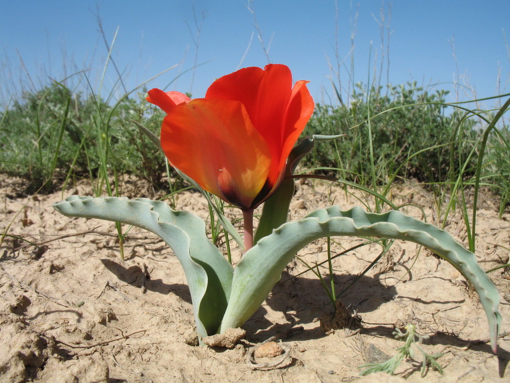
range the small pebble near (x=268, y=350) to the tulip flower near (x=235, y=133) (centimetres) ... 11.0
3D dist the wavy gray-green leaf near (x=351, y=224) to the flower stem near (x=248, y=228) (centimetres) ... 6.1
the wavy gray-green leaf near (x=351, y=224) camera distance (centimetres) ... 19.3
